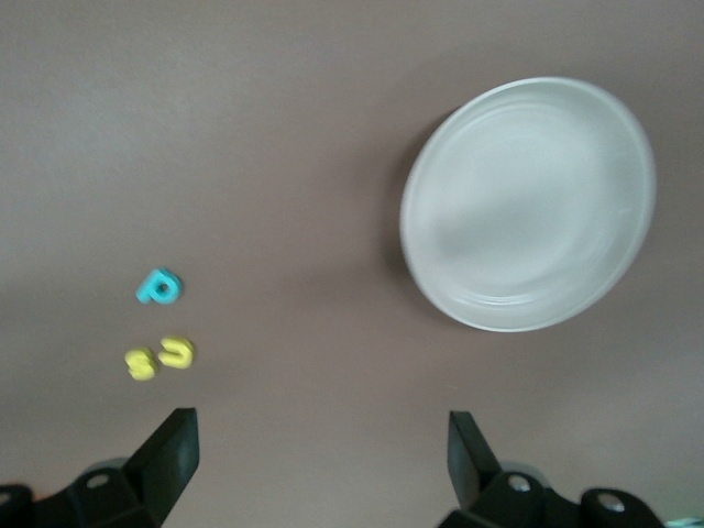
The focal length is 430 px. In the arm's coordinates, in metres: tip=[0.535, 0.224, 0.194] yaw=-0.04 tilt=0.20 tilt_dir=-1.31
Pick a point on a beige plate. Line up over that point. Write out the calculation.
Beige plate: at (528, 209)
Going straight down, the gripper lands at: (324, 266)
Offset right in the image ≈ 0.166 m
Offset up in the image ≈ 0.044 m
Image right, in the arm's axes = (cos(yaw), sin(yaw)) = (cos(-0.04), sin(-0.04)) = (0.999, -0.040)
Image up, in the arm's axes = (-sin(yaw), cos(yaw)) = (0.040, 0.999)
Move = offset right * image right + offset up * image up = 0.166 * (0.999, -0.040) + 0.044 * (0.040, 0.999) = (0.168, 0.037) m
Goal = tip + move = (0.535, 0.224) + (0.168, 0.037) = (0.703, 0.261) m
Length of the move = sqrt(0.168^2 + 0.037^2) = 0.172 m
Already lined up (within 0.02 m)? 0.172 >= 0.02, so no
